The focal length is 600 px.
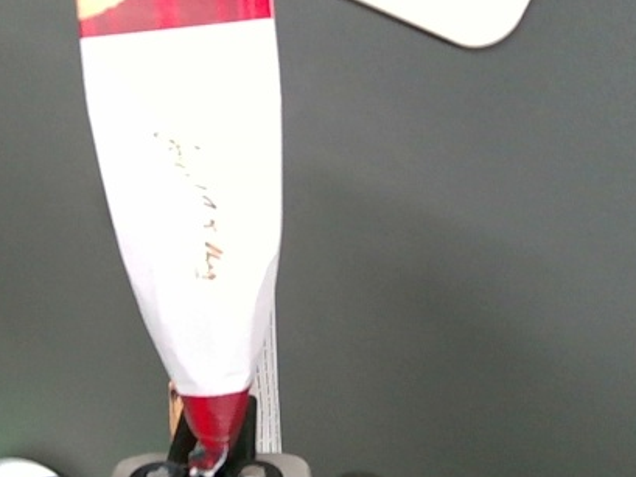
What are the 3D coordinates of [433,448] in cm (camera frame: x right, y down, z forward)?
(10.5, 19.4, 57.4)

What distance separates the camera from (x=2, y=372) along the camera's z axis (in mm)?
601

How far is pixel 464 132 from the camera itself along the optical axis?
0.497 metres

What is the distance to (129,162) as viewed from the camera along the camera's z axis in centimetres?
12.2

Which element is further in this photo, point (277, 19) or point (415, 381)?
point (415, 381)

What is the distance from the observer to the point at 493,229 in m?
0.515

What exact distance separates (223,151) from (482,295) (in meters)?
0.441

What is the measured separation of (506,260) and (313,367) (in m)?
0.195

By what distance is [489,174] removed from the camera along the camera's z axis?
50.4 cm

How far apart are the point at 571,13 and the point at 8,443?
0.672 metres

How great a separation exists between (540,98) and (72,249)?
43.0 cm

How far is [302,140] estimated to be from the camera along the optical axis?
50.9 cm

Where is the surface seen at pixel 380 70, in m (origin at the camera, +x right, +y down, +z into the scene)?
(0.049, -0.135, 0.489)

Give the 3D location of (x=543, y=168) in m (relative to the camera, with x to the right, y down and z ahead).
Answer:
(0.179, -0.056, 0.499)

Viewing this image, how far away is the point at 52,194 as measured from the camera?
0.543 m

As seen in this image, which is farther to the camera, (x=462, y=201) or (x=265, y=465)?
(x=462, y=201)

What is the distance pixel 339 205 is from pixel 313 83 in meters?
0.105

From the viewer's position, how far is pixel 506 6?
463 mm

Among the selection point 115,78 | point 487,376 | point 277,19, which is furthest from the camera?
point 487,376

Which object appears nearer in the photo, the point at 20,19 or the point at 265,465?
the point at 265,465

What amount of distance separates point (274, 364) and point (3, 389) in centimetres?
29.5

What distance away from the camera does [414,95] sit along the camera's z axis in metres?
0.492

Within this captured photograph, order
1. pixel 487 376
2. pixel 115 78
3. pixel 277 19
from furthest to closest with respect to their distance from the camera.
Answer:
pixel 487 376 > pixel 277 19 > pixel 115 78
